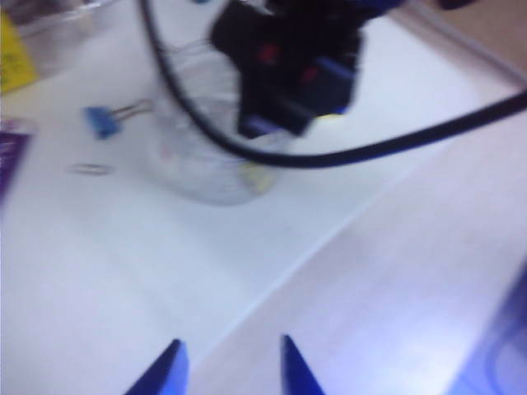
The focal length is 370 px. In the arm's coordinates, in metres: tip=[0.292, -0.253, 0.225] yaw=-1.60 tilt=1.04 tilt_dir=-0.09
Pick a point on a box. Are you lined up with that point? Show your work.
Box: at (207, 157)
Going straight down, the gripper lands at: (223, 388)
Gap right in the picture ≈ -0.027 m
Gap up in the picture ≈ 0.161 m
Picture right, in the arm's axes = (cos(yaw), sin(yaw)) = (cos(-1.60), sin(-1.60)) = (-0.029, -1.000)
Picture up, in the arm's axes = (-sin(yaw), cos(yaw)) = (1.000, -0.029)
Move = gap right × picture right + gap up × picture up = -0.027 × (-0.029, -1.000) + 0.161 × (1.000, -0.029) = (0.162, 0.022) m
Target = tip + move = (0.292, -0.253) + (0.162, 0.022) = (0.454, -0.231) m
Length of the move = √(0.162² + 0.022²) = 0.163 m
Lined up (within 0.02 m)? 0.163 ≥ 0.02, so no
